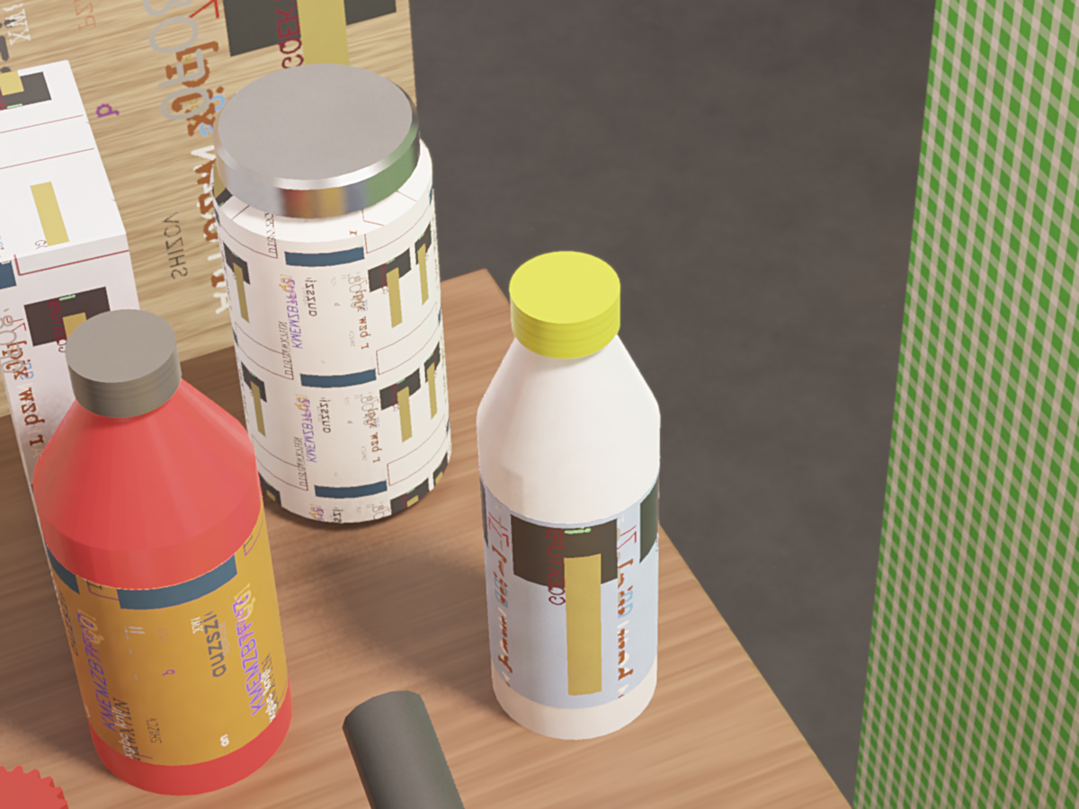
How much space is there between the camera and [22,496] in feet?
2.749

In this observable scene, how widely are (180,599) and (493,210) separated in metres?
1.403

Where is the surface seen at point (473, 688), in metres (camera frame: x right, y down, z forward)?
(-0.021, 0.091, 0.770)

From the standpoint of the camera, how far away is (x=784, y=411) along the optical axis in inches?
73.87

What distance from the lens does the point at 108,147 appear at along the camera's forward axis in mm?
933

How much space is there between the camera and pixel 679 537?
1.781 meters

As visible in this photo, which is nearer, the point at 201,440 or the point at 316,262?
the point at 201,440

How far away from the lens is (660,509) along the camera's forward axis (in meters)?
1.803

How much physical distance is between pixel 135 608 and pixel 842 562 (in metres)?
1.128

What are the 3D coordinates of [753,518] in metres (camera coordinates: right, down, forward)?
(0.159, 0.084, 1.793)

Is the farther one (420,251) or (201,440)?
(420,251)

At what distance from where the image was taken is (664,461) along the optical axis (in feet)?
6.034

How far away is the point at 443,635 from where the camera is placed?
786 millimetres

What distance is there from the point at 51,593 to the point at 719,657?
22.3cm

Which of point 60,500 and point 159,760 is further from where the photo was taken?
point 159,760

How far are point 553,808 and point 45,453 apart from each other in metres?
0.188

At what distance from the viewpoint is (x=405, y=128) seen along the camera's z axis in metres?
0.740

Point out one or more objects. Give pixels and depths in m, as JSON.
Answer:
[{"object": "jar", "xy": [334, 289], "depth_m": 0.746}]
